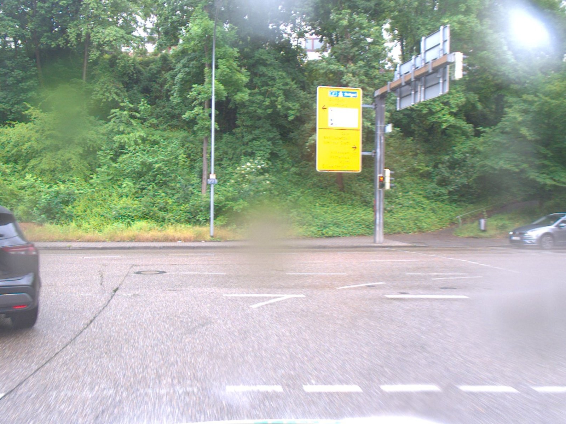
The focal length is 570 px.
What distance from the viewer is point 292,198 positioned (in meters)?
29.0

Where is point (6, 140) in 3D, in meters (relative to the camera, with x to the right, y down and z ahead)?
(-14.70, -3.65, 29.98)

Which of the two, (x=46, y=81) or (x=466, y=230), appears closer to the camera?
(x=466, y=230)

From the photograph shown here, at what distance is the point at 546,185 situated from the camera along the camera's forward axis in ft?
92.9

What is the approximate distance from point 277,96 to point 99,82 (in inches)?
468

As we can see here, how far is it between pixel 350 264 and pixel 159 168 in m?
15.2

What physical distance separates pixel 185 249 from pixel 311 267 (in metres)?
8.83

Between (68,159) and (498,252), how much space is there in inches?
821

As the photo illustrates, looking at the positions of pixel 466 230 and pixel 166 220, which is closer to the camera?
pixel 166 220

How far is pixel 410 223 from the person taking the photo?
30.4 metres

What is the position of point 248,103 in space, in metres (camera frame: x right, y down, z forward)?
(-1.82, -5.41, 29.87)

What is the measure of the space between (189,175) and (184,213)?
3.85 m

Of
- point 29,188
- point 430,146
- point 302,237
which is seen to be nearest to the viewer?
point 302,237

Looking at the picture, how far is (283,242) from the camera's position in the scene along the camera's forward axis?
2489 centimetres

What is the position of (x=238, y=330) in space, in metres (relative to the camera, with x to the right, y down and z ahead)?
(-0.57, 1.44, 7.28)

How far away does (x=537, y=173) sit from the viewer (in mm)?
28857

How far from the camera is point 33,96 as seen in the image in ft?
112

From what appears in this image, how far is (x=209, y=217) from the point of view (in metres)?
27.0

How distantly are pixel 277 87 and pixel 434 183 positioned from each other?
1060 cm

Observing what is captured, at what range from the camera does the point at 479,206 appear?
3370 cm

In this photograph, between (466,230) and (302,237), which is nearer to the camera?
(302,237)

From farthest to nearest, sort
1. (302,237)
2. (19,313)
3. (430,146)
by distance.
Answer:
(430,146)
(302,237)
(19,313)

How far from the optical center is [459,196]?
33.6 meters
